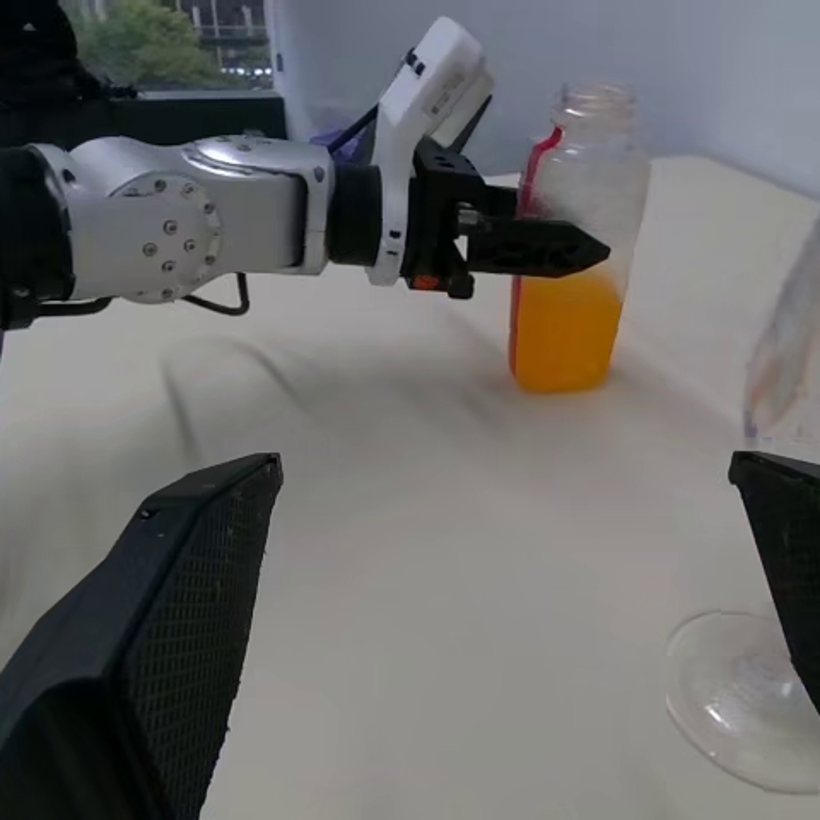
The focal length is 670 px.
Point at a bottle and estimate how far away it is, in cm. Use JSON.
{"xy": [586, 178], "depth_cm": 31.1}
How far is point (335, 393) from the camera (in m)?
0.381
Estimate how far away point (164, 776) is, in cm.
6.3
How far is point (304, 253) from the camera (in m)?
0.320
